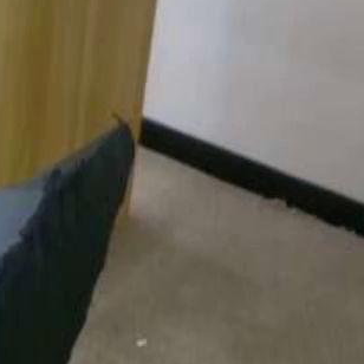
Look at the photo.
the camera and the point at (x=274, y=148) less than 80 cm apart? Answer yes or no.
no
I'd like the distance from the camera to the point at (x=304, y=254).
96.6 cm
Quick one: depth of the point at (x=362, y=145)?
104.8 cm
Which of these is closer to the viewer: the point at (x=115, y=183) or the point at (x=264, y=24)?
the point at (x=115, y=183)
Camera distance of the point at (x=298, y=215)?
109.2 cm
